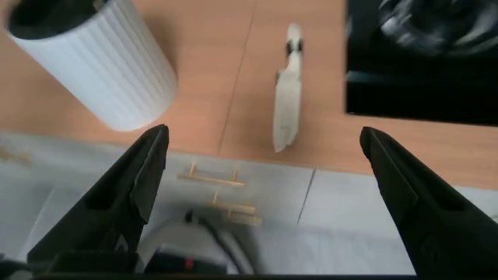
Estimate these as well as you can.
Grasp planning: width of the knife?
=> about 45 mm
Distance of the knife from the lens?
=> about 423 mm
